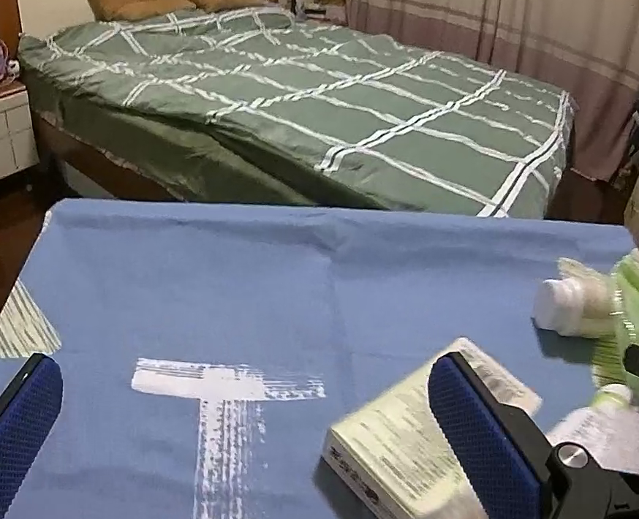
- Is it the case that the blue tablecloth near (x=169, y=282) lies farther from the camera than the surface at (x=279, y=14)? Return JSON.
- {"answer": false}
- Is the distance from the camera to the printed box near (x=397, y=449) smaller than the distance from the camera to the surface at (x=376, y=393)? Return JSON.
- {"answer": true}
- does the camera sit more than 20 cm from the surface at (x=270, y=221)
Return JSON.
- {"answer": true}
